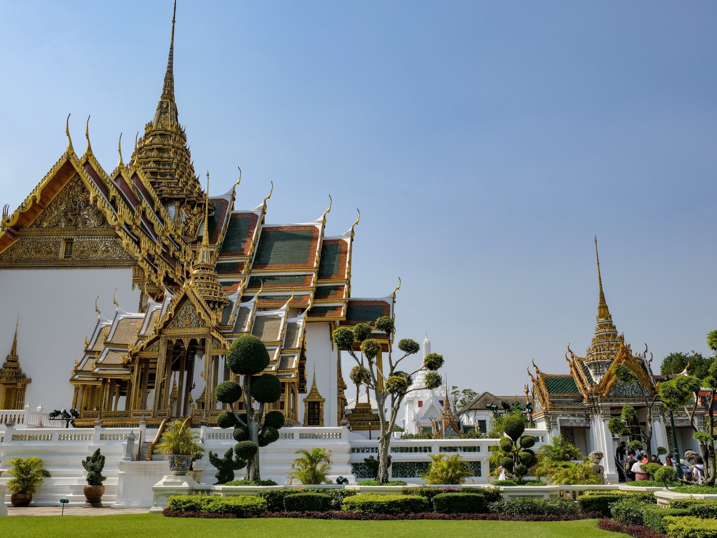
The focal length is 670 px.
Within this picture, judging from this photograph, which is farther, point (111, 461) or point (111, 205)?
point (111, 205)

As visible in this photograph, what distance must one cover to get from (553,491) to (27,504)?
8.78 metres

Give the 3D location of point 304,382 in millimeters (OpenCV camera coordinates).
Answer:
(-1541, 3219, 19006)

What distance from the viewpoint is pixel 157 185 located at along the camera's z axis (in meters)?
27.3

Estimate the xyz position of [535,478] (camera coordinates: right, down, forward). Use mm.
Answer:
(3558, 4206, 13439)

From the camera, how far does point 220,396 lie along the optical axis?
1108 cm

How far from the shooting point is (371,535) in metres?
7.36

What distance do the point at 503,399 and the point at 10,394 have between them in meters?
35.2

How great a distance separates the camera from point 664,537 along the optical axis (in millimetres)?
7006

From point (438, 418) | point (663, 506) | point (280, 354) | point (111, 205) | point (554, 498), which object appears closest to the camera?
point (663, 506)

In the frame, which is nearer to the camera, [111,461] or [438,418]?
[111,461]

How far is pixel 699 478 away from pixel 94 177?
18186 millimetres

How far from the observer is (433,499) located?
30.7 feet

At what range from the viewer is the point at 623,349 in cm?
1980

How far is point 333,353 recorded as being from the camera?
72.9 feet

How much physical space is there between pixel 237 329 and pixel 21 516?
20.1 ft

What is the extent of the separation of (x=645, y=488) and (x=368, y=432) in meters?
11.1

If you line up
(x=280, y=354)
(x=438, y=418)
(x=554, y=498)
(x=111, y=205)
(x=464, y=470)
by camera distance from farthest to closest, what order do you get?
(x=438, y=418), (x=111, y=205), (x=280, y=354), (x=464, y=470), (x=554, y=498)

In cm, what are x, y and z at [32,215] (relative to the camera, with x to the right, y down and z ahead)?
(-1004, -165, 2063)

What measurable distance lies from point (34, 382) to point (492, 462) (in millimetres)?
12920

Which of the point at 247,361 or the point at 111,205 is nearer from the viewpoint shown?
the point at 247,361

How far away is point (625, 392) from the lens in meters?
19.2

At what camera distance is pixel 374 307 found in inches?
948
